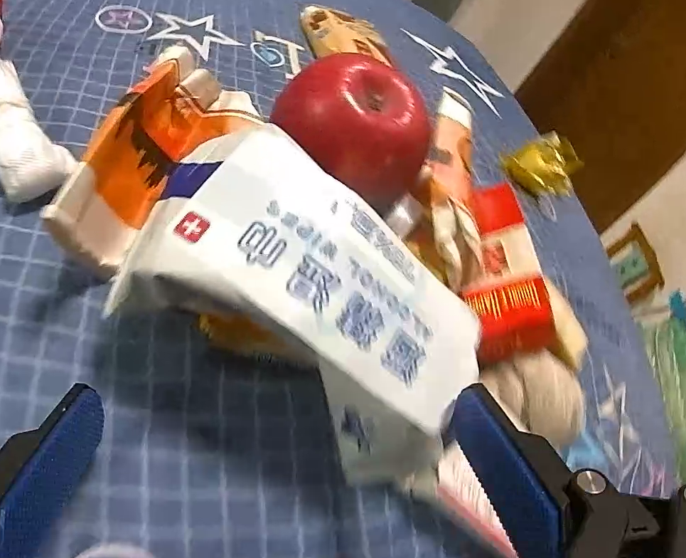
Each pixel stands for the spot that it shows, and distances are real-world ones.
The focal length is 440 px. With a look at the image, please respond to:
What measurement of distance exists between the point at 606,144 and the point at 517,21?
82.8 cm

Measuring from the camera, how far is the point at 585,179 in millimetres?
1750

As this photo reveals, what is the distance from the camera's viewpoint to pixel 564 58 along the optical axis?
1729 mm

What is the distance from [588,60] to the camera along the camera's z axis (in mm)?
1725

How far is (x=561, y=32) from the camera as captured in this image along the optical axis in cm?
163.7

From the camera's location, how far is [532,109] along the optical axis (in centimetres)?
199.5

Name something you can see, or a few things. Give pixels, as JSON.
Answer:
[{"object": "white wad", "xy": [12, 127]}, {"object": "red apple", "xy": [353, 127]}, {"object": "white wipes pack", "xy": [314, 262]}]

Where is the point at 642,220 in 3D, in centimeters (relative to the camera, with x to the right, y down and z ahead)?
(110.1, -19.4, 130.4)

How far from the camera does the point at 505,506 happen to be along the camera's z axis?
0.08 m

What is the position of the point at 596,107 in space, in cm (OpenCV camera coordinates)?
(121.9, -76.7, 168.6)

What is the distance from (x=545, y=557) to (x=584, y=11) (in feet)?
7.30

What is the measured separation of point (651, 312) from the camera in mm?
1233

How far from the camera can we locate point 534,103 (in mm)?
1961
